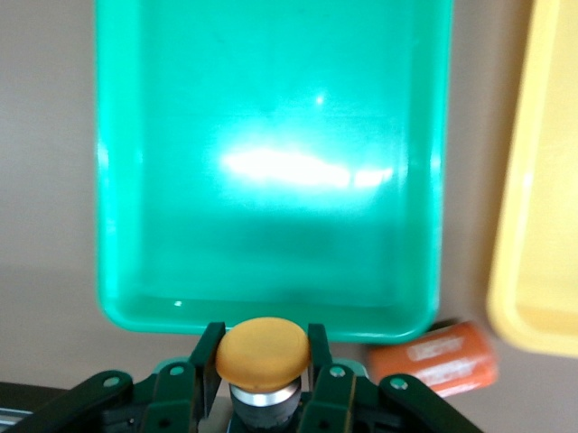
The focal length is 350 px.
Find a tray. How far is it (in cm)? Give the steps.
Pixel: (272, 131)
Endpoints: (97, 171), (442, 171)
Apparent size = 442 - 97 = 345 px
Real size ~ 24.9 cm
Depth = focal length * real size / apparent size = 350 * 24.9 / 345 = 25.3 cm
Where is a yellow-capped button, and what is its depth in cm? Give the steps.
Pixel: (264, 352)
Endpoints: (216, 355), (309, 355)
Apparent size = 309 - 216 = 93 px
Real size ~ 3.6 cm
Depth = focal length * real size / apparent size = 350 * 3.6 / 93 = 13.5 cm
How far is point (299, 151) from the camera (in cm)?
27.2
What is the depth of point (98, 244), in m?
0.26
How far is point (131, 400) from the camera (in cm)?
10.8
